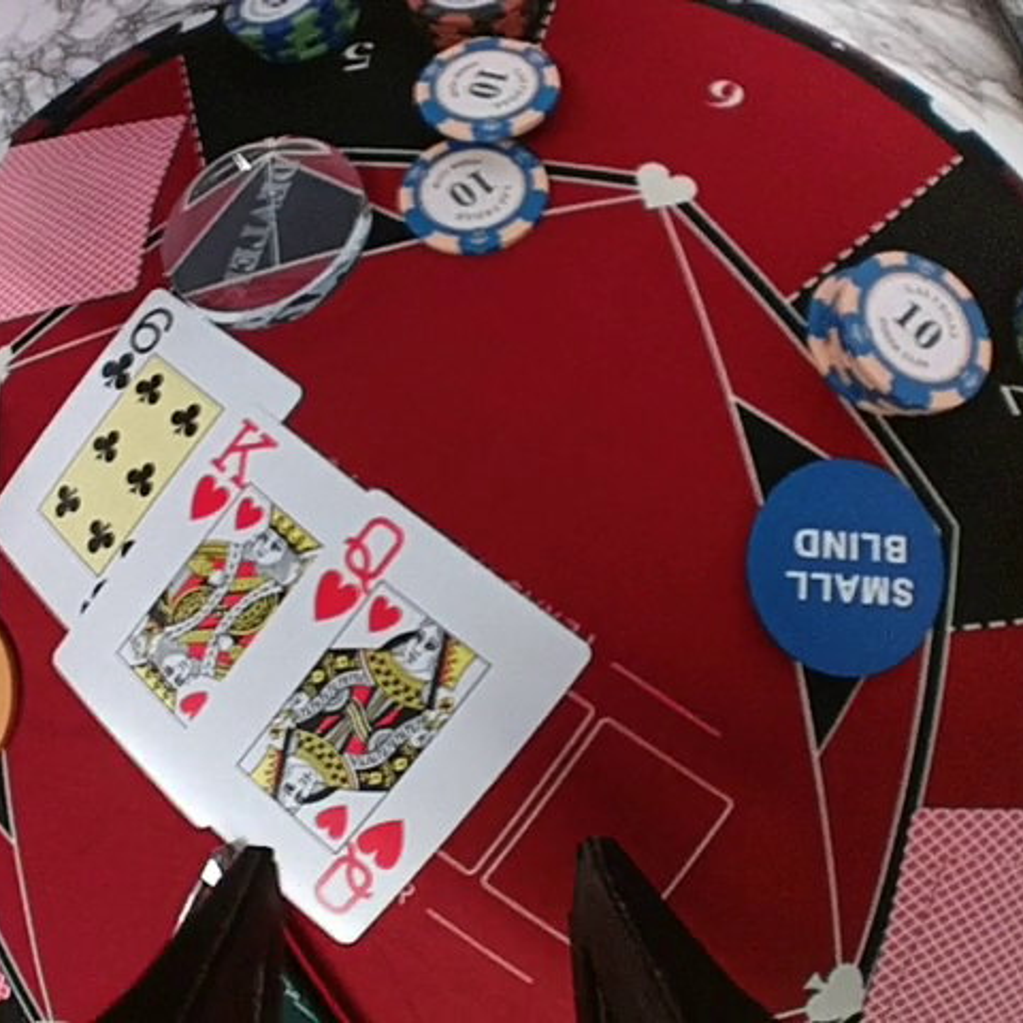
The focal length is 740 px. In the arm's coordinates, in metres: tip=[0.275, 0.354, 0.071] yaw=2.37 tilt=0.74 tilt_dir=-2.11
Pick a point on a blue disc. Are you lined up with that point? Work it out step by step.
Blue disc: pixel (847, 548)
Spot straight below the gripper: (480, 814)
Gap right in the image ≈ 0.084 m
Gap up in the image ≈ 0.053 m
Image right, in the arm's axes = (cos(yaw), sin(yaw)) = (cos(2.37), sin(2.37)) = (-0.717, 0.697)
Image up, in the arm's axes = (-sin(yaw), cos(yaw)) = (-0.697, -0.717)
Move = gap right × image right + gap up × image up = 0.084 × (-0.717, 0.697) + 0.053 × (-0.697, -0.717) = (-0.097, 0.021) m
Goal = tip + move = (0.275, 0.354) + (-0.097, 0.021) = (0.178, 0.375) m
Length of the move = √((-0.097)² + 0.021²) = 0.099 m
Lined up (within 0.02 m)? 0.099 ≥ 0.02, so no
